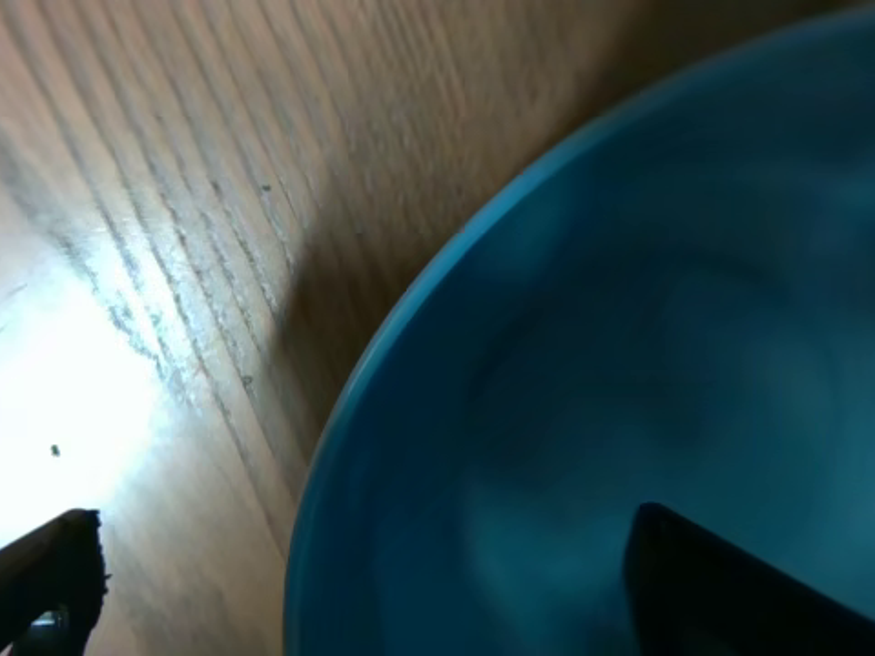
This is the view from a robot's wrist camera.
the blue bowl at column 640, row 310 offset left or right: 0.069m right
estimated depth of the blue bowl at column 640, row 310: 0.139m
up-down alignment to the blue bowl at column 640, row 310, tool frame: 0.015m up
